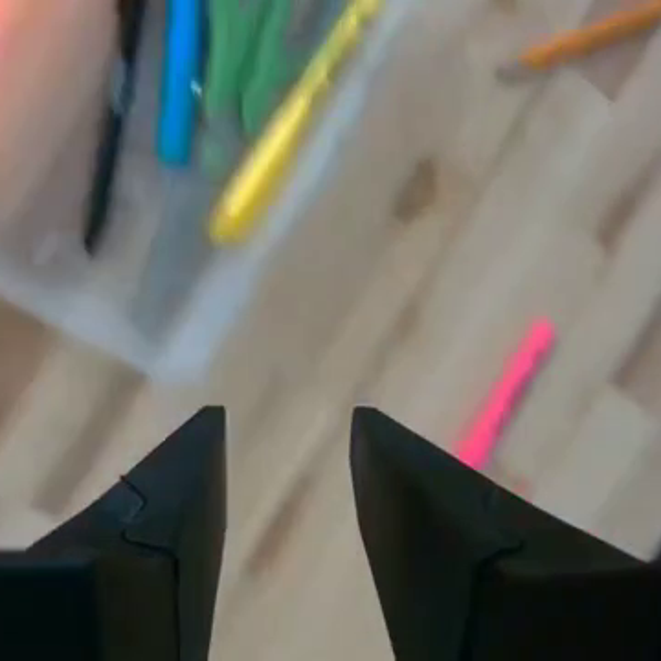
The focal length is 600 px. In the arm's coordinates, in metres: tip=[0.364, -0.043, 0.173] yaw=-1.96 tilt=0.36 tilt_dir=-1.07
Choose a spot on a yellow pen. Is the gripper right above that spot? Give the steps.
Yellow pen: pixel (283, 120)
Going straight down, the gripper lands at: (178, 352)
Gap right in the picture ≈ 0.045 m
Gap up in the picture ≈ 0.104 m
Picture right, in the arm's axes = (cos(yaw), sin(yaw)) = (cos(-1.96), sin(-1.96)) = (-0.379, -0.925)
Picture up, in the arm's axes = (-sin(yaw), cos(yaw)) = (0.925, -0.379)
Move = gap right · picture right + gap up · picture up = 0.045 · (-0.379, -0.925) + 0.104 · (0.925, -0.379) = (0.079, -0.081) m
Goal = tip + move = (0.364, -0.043) + (0.079, -0.081) = (0.443, -0.124) m
Length of the move = √(0.079² + (-0.081)²) = 0.113 m
Lined up (within 0.02 m)? 0.113 ≥ 0.02, so no
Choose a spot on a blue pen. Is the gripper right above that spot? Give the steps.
Blue pen: pixel (184, 83)
Going straight down, the gripper lands at: (178, 352)
Gap right in the picture ≈ 0.000 m
Gap up in the picture ≈ 0.115 m
Picture right, in the arm's axes = (cos(yaw), sin(yaw)) = (cos(-1.96), sin(-1.96)) = (-0.379, -0.925)
Picture up, in the arm's axes = (-sin(yaw), cos(yaw)) = (0.925, -0.379)
Move = gap right · picture right + gap up · picture up = 0.000 · (-0.379, -0.925) + 0.115 · (0.925, -0.379) = (0.106, -0.044) m
Goal = tip + move = (0.364, -0.043) + (0.106, -0.044) = (0.470, -0.087) m
Length of the move = √(0.106² + (-0.044)²) = 0.115 m
Lined up (within 0.02 m)? 0.115 ≥ 0.02, so no
